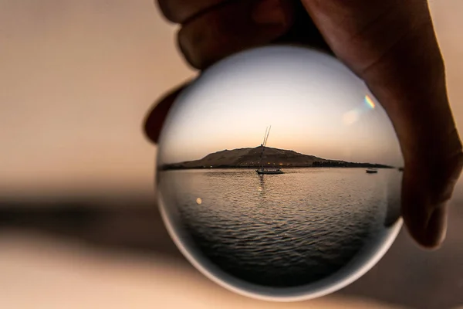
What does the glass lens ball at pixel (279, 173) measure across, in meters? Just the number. 0.080
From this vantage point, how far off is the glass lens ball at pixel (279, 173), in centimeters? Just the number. 22.3
